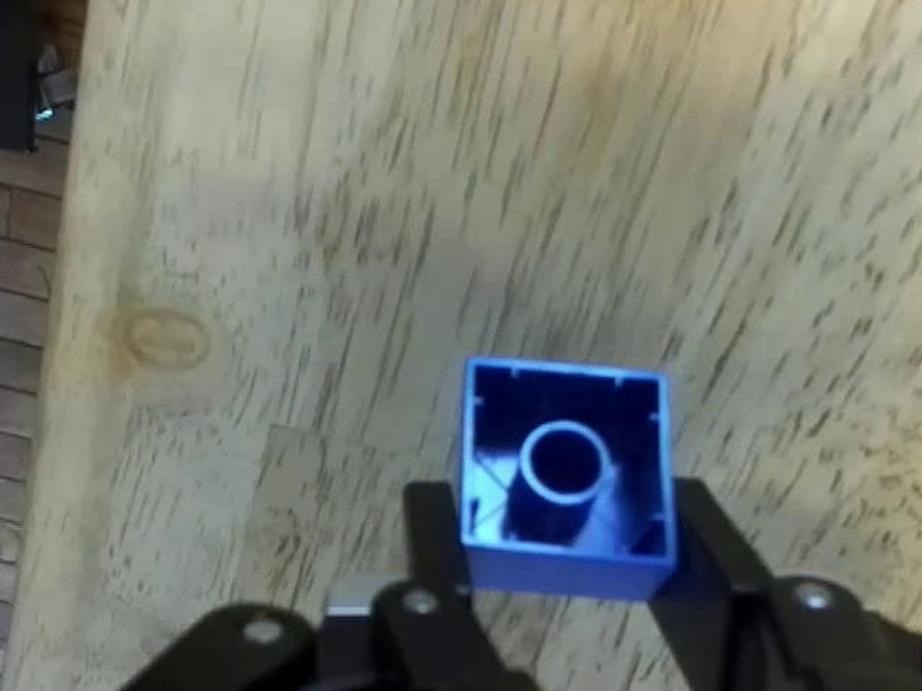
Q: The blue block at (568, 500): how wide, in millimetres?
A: Close to 31 mm.
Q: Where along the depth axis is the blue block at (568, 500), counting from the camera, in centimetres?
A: Roughly 15.2 cm from the viewpoint.
